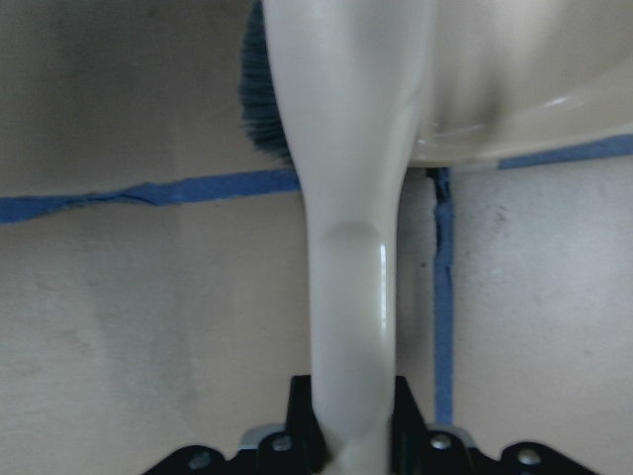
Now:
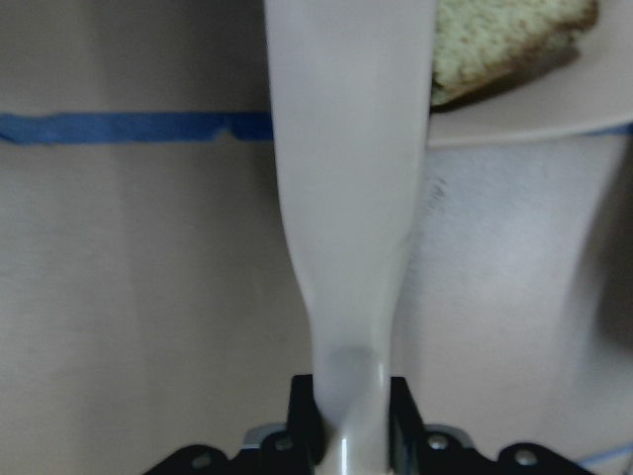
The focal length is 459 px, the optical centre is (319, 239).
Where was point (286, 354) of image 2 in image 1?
hidden
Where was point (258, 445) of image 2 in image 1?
on the gripper
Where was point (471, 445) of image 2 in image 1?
on the gripper
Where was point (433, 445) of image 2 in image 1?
on the gripper
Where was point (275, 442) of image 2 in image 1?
on the gripper
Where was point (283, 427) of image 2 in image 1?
on the gripper
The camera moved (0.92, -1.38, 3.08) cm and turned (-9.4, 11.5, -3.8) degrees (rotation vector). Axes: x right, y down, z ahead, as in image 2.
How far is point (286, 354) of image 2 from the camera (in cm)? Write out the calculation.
Match in image 1: hidden, so can't triangulate
Depth by eye: about 21.0 cm
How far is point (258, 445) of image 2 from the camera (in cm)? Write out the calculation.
Match in image 1: it moves with the camera, so can't triangulate
Depth by eye: about 11.3 cm
